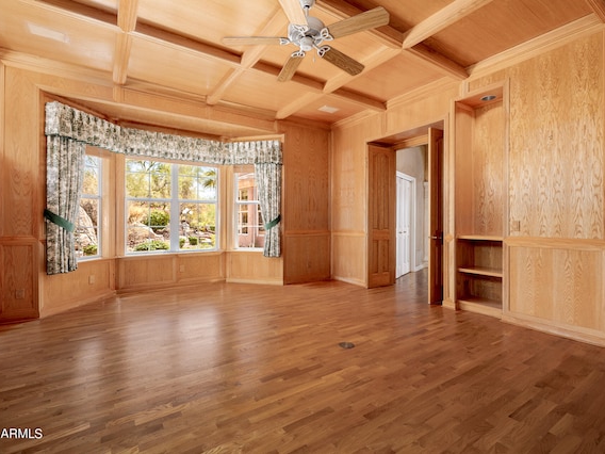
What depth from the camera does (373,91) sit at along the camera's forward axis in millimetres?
4510

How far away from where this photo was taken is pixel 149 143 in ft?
16.5

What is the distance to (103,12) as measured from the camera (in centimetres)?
290

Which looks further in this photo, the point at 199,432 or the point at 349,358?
the point at 349,358

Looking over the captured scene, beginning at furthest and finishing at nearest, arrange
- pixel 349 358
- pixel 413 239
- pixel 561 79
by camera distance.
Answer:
pixel 413 239
pixel 561 79
pixel 349 358

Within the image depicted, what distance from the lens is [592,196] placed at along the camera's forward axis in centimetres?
285

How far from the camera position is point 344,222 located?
5.87 meters

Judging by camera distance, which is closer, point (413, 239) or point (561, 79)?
point (561, 79)

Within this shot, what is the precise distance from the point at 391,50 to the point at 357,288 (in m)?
3.52

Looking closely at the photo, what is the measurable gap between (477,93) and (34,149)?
531 cm

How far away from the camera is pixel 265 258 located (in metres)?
5.71

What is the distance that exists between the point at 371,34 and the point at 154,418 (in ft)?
11.4

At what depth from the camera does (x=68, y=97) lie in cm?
407

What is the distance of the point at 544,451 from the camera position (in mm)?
1512

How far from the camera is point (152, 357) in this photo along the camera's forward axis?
8.56ft

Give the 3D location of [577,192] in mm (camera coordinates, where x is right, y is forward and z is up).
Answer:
(2659, 2953, 333)

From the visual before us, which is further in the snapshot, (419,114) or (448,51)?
(419,114)

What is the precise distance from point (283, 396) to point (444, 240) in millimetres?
3087

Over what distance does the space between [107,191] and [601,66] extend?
20.1 ft

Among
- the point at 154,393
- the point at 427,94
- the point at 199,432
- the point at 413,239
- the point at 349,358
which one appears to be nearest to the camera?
the point at 199,432

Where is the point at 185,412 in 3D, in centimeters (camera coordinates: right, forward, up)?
(-68, 185, -109)

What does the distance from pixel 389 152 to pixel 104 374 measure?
502 centimetres

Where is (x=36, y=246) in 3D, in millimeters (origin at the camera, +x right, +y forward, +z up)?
(-3107, 3723, -231)
